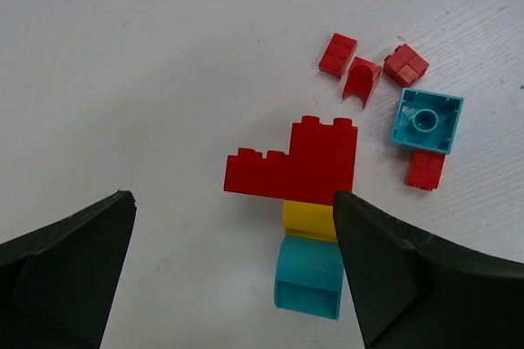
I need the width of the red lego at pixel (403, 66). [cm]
2.1 centimetres.
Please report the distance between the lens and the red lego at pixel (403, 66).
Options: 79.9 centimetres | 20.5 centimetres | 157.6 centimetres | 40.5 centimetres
20.5 centimetres
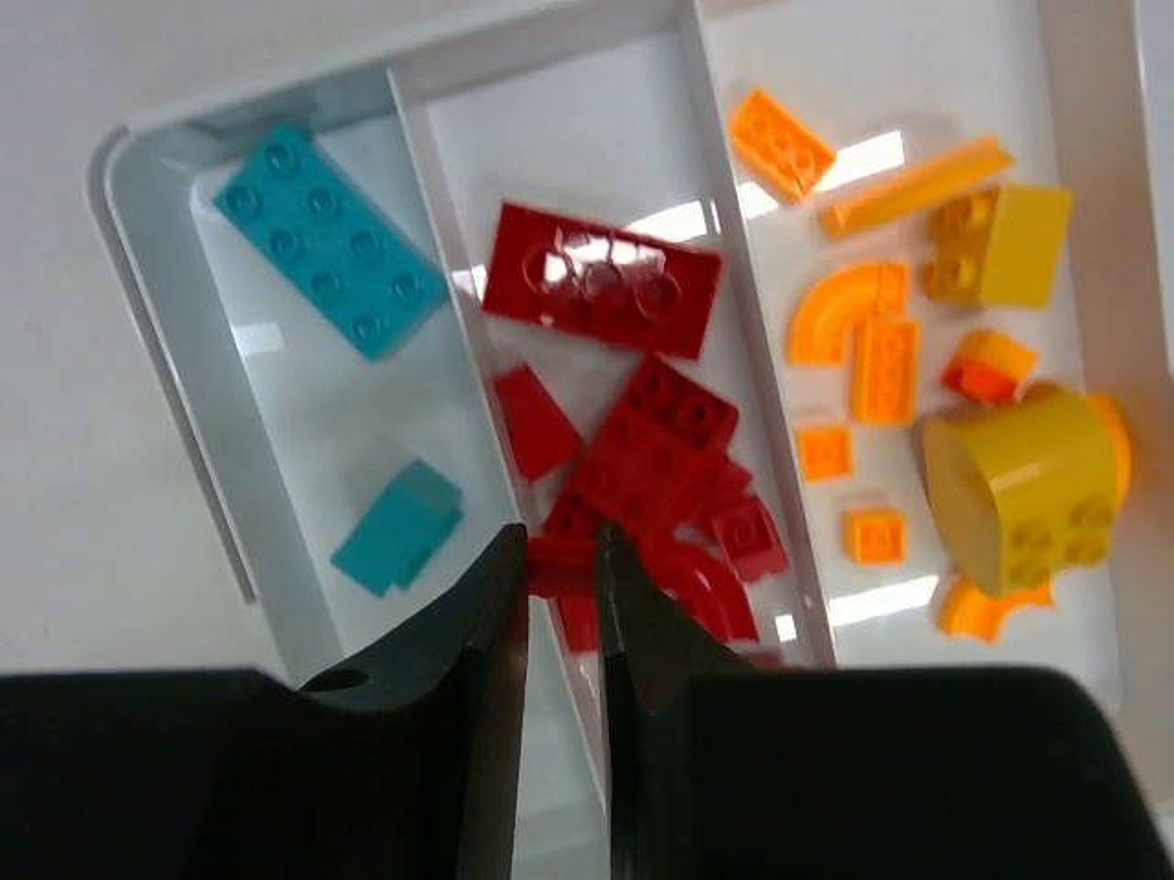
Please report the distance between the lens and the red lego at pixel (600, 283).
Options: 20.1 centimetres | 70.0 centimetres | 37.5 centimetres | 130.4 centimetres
20.1 centimetres
